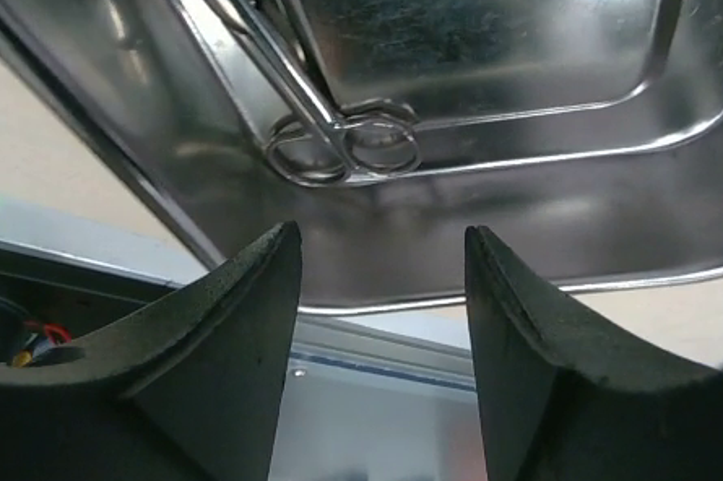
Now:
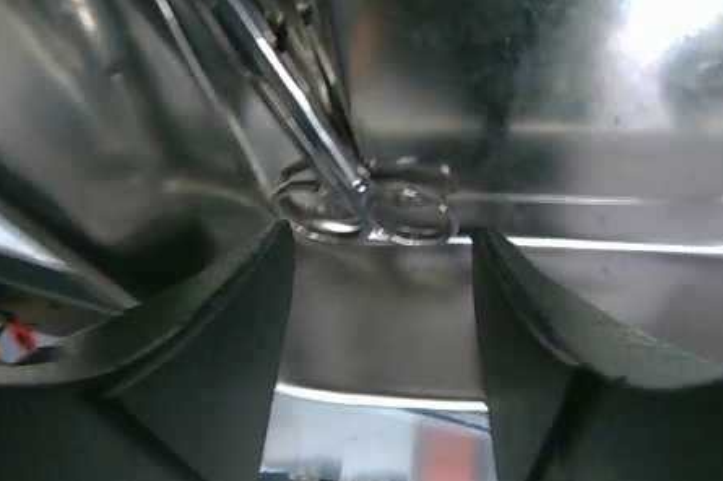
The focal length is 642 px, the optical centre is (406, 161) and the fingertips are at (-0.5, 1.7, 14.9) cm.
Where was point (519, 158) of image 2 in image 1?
[465, 88]
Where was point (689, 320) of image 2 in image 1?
[625, 212]
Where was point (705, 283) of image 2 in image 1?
[632, 175]
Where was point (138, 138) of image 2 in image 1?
[151, 107]
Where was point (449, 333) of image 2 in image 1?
[430, 255]
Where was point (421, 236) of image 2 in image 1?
[393, 169]
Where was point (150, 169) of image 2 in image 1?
[162, 135]
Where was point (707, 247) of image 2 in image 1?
[629, 148]
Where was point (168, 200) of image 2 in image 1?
[179, 163]
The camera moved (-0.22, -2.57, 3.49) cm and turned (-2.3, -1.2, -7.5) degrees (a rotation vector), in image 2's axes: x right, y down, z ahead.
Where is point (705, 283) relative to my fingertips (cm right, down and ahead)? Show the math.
In image 1: (632, 175)
Lens distortion: small
Corrected for the turn = (632, 175) rotated by (2.3, 1.2, 7.5) degrees = (645, 180)
Parallax in y = 180 - 283 = -103 px
Pixels from centre = 180 - 161 = 19 px
Depth = (focal length × move down - pixels from centre × move ahead) / parallax = (642 × (-2.57) - 19 × 3.49) / (-103) = (-1649.94 - 66.31) / (-103) = -1716.25 / (-103) = 16.7 cm
Right of the camera = (x - centre x) × depth / focal length = (705 - 406) × 16.7 / 642 = 7.8 cm
Down from the camera = (y - centre y) × depth / focal length = (283 - 161) × 16.7 / 642 = 3.2 cm
From the fingertips = (right, down, depth) - fingertips = (7.8, 3.2, 16.7) - (-0.5, 1.7, 14.9) = (8.3, 1.5, 1.8) cm
Would closing now pinch that exact spot? no
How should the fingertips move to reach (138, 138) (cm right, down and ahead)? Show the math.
In image 1: (151, 107)
Lens distortion: small
Corrected for the turn = (151, 107) rotated by (2.3, 1.2, 7.5) degrees = (176, 50)
Parallax in y = 50 - 138 = -88 px
Pixels from centre = 50 - 161 = -111 px
Depth = (focal length × move down - pixels from centre × move ahead) / parallax = (642 × (-2.57) - (-111) × 3.49) / (-88) = (-1649.94 - (-387.39)) / (-88) = -1262.55 / (-88) = 14.3 cm
Right of the camera = (x - centre x) × depth / focal length = (138 - 406) × 14.3 / 642 = -6.0 cm
Down from the camera = (y - centre y) × depth / focal length = (138 - 161) × 14.3 / 642 = -0.5 cm
From the fingertips = (right, down, depth) - fingertips = (-6.0, -0.5, 14.3) - (-0.5, 1.7, 14.9) = (-5.5, -2.2, -0.6) cm
Would closing now pinch that exact spot? no
